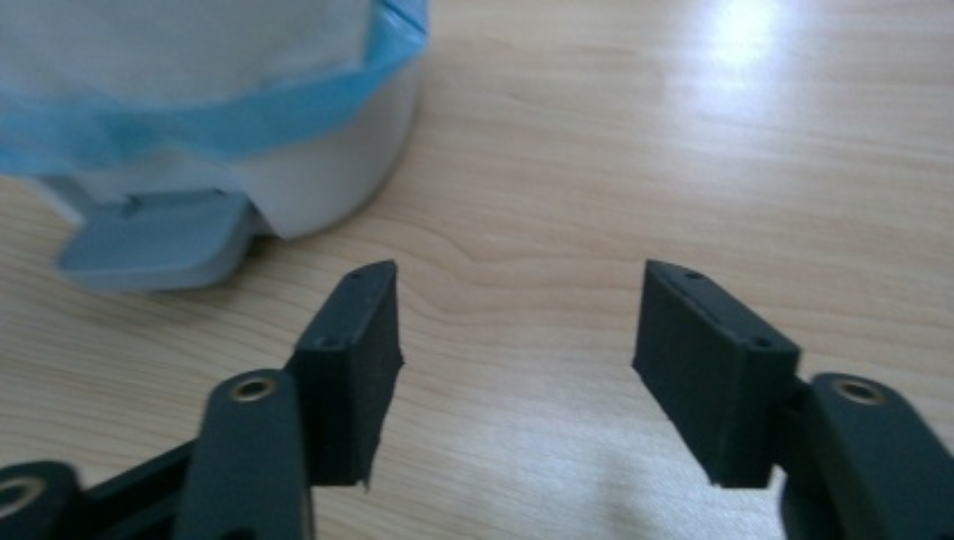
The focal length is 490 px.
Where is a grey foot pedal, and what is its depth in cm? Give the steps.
Position in the image: (160, 241)
Endpoints: (67, 249), (253, 234)
Span in the image = √((253 − 67)² + (249 − 234)²) = 187 px
Physical span ≈ 6.7 cm
Depth = focal length × physical span / span in the image = 490 × 6.7 / 187 = 17.6 cm
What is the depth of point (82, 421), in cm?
17.1
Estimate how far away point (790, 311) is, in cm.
16.1
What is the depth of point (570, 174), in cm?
21.3
